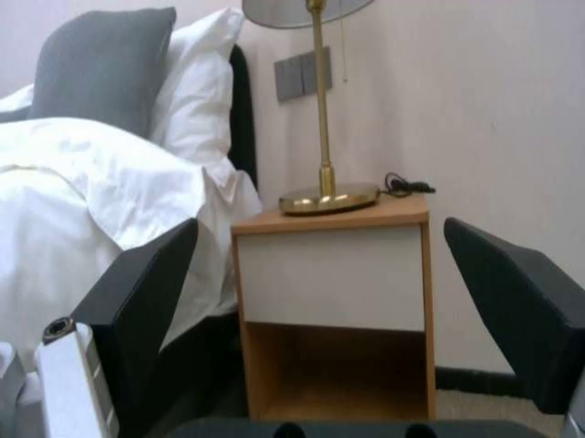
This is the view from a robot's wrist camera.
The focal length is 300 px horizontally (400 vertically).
Pixel (x=290, y=138) appears at a camera distance of 0.94 m.
The range from the camera to pixel (x=37, y=185) is 0.37 m.
The z-distance from the camera to pixel (x=55, y=308) is 0.34 m.
Pixel (x=376, y=364) is at a depth of 0.85 m.
